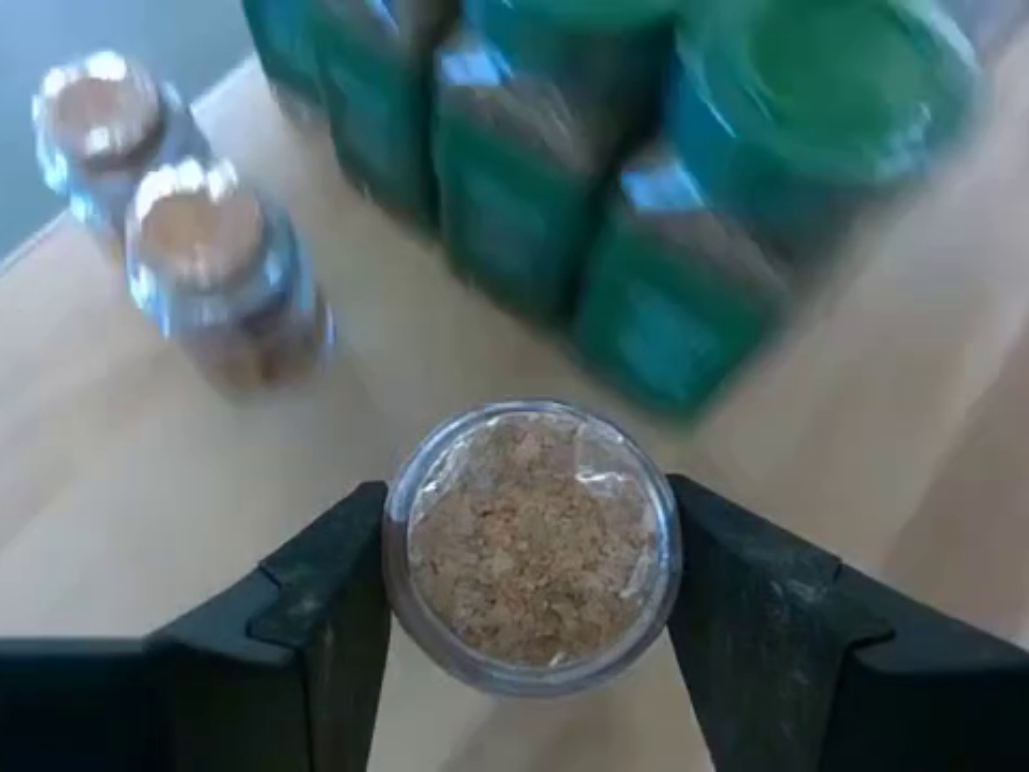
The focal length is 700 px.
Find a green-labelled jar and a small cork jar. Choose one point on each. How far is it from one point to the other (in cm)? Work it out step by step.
Green-labelled jar: pixel (376, 39), depth ≈ 14.7 cm
Small cork jar: pixel (114, 121), depth ≈ 16.4 cm
Difference across the image ≈ 6.5 cm
Depth difference = 16.4 − 14.7 = 1.7 cm
Total distance = √(difference across the image² + depth difference²) = √(6.5² + 1.7²) = 6.7 cm
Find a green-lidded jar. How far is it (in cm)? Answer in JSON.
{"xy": [687, 297], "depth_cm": 13.5}
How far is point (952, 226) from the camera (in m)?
0.269
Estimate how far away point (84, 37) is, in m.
1.381
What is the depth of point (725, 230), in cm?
11.9
